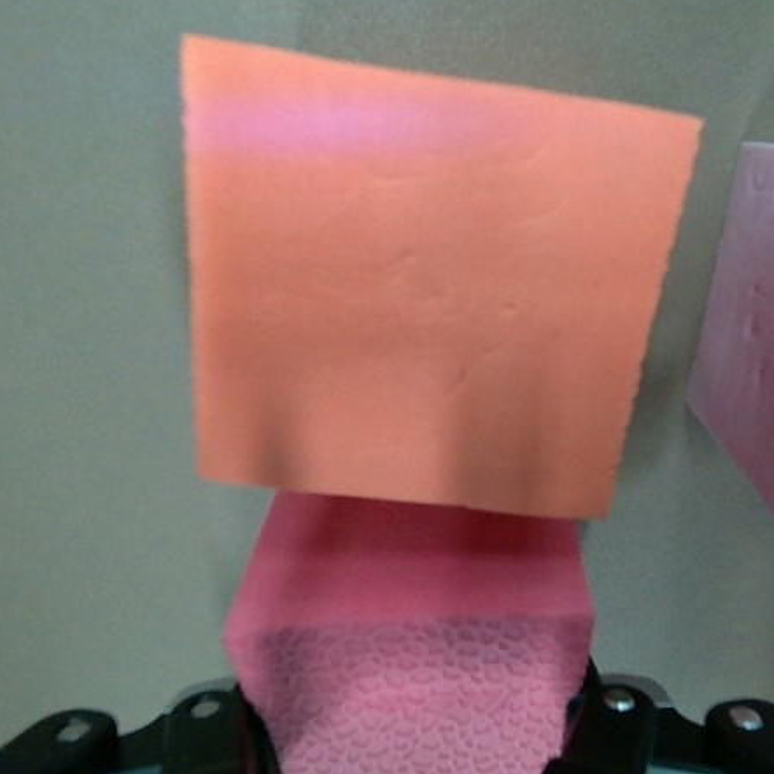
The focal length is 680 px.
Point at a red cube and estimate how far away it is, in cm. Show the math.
Location: (410, 666)
Edges: (227, 642), (586, 675)
Size in the image = sqrt((586 - 227)^2 + (675 - 642)^2) = 361 px
Actual size ≈ 6.1 cm
Depth = focal length * actual size / size in the image = 680 * 6.1 / 361 = 11.5 cm
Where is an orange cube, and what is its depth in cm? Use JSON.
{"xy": [428, 279], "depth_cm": 8.4}
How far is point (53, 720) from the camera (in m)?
0.105
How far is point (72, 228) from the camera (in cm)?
14.3
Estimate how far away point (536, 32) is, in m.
0.130
